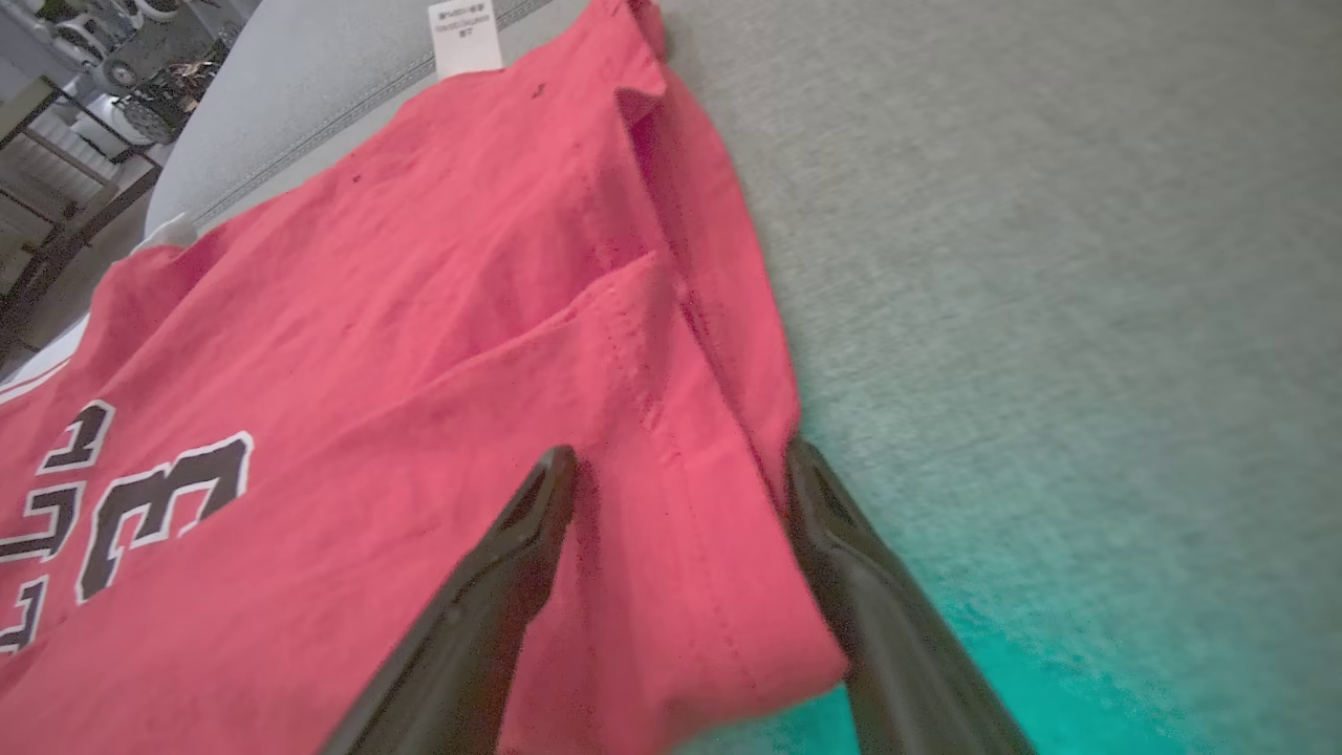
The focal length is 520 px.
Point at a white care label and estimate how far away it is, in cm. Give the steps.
Position in the image: (463, 27)
Endpoints: (434, 42), (497, 31)
Apparent size = sqrt((497 - 434)**2 + (42 - 31)**2) = 64 px
Real size ~ 2.5 cm
Distance = focal length * real size / apparent size = 520 * 2.5 / 64 = 20.3 cm
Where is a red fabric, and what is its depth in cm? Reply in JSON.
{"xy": [491, 300], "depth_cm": 12.3}
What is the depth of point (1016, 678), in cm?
7.5
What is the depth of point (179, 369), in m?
0.18
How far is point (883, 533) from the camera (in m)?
0.09
